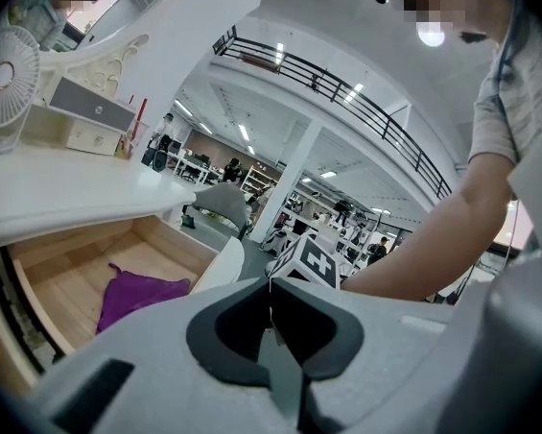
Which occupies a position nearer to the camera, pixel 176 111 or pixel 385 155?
pixel 385 155

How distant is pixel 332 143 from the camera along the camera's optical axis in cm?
267.4

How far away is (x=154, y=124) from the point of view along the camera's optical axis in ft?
1.68

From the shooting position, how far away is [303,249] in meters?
0.16

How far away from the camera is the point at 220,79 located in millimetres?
1965

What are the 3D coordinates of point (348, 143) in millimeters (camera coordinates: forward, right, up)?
(2319, 1455, 1353)

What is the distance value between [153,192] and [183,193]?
0.12 meters

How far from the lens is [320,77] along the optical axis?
2.17 metres

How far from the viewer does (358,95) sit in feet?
7.43

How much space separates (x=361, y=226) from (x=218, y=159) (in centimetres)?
460.0

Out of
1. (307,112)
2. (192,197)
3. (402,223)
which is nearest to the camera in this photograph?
(192,197)

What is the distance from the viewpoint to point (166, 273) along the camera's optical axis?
28.1cm

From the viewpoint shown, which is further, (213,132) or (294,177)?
(213,132)

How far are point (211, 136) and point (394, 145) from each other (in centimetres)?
544.8

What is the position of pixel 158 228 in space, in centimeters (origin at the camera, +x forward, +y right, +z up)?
(31.4, -28.4, -3.2)

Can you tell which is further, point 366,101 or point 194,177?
point 194,177

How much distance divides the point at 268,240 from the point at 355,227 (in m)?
1.84

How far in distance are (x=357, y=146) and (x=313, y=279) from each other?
3.01 metres

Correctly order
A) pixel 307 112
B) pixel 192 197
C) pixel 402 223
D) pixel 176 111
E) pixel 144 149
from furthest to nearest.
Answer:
1. pixel 402 223
2. pixel 176 111
3. pixel 307 112
4. pixel 144 149
5. pixel 192 197

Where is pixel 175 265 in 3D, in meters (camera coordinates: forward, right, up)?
(0.318, -0.239, -0.125)

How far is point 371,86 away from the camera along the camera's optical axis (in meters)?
2.52

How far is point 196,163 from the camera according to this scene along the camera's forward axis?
4.54 metres

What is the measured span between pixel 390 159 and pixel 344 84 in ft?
6.23
